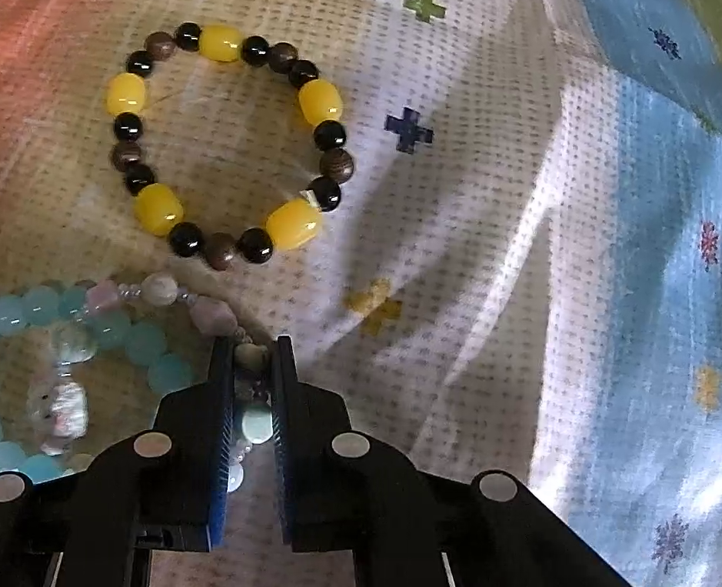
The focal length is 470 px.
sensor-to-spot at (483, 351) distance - 12.7 cm
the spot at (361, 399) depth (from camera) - 11.8 cm
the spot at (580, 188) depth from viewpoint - 14.7 cm
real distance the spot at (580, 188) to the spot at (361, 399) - 10.0 cm
